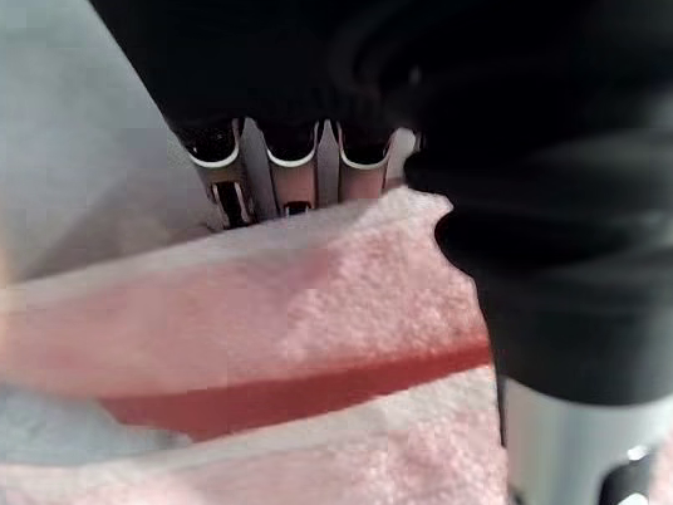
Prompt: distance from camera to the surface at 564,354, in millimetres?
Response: 60 mm

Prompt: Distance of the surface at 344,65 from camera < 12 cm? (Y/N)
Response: Y

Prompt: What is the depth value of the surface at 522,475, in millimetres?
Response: 76 mm

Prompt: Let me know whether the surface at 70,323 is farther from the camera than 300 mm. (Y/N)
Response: N

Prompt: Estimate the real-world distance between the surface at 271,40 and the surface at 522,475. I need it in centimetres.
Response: 9.3 cm

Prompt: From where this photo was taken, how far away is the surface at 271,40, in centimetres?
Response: 6.6 cm

